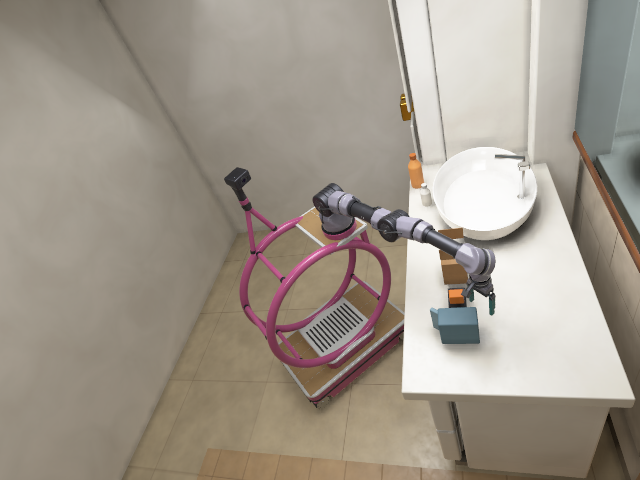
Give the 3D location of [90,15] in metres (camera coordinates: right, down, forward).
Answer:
(-1.517, -1.484, 2.668)

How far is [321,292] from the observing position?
3178 millimetres

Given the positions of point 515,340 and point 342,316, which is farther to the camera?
point 342,316

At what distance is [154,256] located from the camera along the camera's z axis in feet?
9.845

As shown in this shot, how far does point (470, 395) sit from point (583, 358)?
0.399 metres

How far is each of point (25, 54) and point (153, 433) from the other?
7.972 feet

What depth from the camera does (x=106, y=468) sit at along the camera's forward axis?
245.1 cm

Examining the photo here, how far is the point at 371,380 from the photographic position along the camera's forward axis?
251.1cm

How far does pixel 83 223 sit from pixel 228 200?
1507 mm

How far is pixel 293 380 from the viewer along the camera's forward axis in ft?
8.796

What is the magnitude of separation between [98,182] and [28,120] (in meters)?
0.511

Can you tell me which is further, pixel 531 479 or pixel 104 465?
pixel 104 465

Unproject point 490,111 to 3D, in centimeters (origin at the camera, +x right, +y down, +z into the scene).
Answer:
(90.9, -68.5, 215.1)

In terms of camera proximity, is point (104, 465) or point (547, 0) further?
point (104, 465)

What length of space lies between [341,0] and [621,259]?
2.084 meters

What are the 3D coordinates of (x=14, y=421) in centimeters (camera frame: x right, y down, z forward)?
(-151.1, 89.8, 199.7)

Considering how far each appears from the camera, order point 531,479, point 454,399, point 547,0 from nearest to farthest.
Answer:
1. point 454,399
2. point 547,0
3. point 531,479

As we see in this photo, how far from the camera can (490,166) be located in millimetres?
2223

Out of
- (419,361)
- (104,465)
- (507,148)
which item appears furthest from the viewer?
(104,465)

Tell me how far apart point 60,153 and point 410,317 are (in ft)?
7.164

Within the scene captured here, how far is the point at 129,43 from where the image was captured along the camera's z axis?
2.922m

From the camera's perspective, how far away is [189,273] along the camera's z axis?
3.358 m

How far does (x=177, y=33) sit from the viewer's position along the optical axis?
280.8cm
